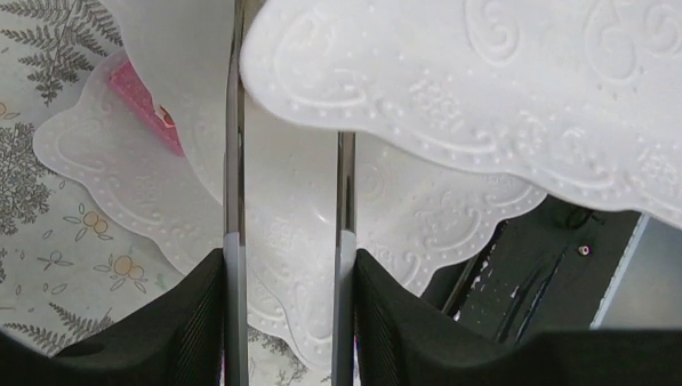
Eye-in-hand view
Between the spot at (x=246, y=75) and the spot at (x=642, y=201), the nearer to the camera turns out to be the spot at (x=246, y=75).
The spot at (x=642, y=109) lies at roughly 4.9 inches from the camera.
The straight-line distance between the spot at (x=636, y=244) and the spot at (x=482, y=5) is 17.2 inches.
Taking depth into account, the spot at (x=642, y=201) and the spot at (x=104, y=259) are 11.8 inches apart.
Measured in 3D, the distance from the spot at (x=246, y=75) to the spot at (x=642, y=109) is 3.9 inches.
The distance between the lens and the spot at (x=482, y=5) is 4.4 inches.
